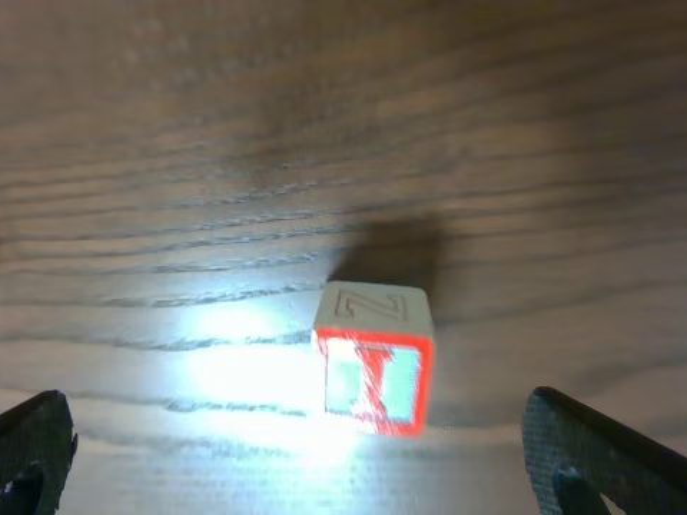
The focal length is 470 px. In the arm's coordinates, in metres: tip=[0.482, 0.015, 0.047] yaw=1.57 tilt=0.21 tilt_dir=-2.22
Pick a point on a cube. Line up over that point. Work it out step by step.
Cube: pixel (372, 335)
Going straight down, the gripper lands at: (305, 367)
Offset right in the image ≈ 0.016 m
Offset up in the image ≈ 0.010 m
Image right, in the arm's axes = (cos(yaw), sin(yaw)) = (cos(1.57), sin(1.57)) = (0.001, 1.000)
Image up, in the arm's axes = (-sin(yaw), cos(yaw)) = (-1.000, 0.001)
Move = offset right * image right + offset up * image up = 0.016 * (0.001, 1.000) + 0.010 * (-1.000, 0.001) = (-0.010, 0.016) m
New position = tip + move = (0.482, 0.015) + (-0.010, 0.016) = (0.472, 0.031) m
Length of the move = sqrt((-0.010)^2 + 0.016^2) = 0.019 m
Lined up before the move (within 0.02 m)? 0.019 < 0.02, so yes
